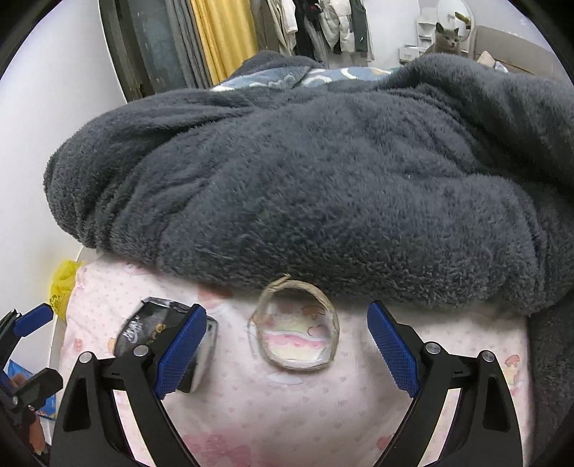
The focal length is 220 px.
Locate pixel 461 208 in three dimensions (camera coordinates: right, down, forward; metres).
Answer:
(0.094, -0.018, 0.090)

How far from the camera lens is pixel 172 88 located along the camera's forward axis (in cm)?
158.8

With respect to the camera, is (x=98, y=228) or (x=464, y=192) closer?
(x=464, y=192)

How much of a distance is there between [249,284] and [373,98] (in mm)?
167

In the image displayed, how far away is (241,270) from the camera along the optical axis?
0.130m

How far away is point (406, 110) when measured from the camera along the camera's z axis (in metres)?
0.130

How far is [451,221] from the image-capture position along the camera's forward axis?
0.292 ft

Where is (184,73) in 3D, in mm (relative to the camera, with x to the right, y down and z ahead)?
(-786, -1308, 1195)

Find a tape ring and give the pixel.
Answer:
[295, 325]

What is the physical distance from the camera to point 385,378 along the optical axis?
0.325 ft

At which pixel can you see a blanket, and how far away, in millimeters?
(323, 162), 111 millimeters

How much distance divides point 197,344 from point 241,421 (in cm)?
5.4

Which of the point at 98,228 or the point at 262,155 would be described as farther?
the point at 98,228

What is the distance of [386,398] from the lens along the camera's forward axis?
0.090 meters

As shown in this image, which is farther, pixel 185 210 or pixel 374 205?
pixel 185 210

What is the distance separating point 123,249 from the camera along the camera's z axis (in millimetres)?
168

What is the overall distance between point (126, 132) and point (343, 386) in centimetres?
26.0

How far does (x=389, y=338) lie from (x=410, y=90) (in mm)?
227

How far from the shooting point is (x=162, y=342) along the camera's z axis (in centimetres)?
7.4
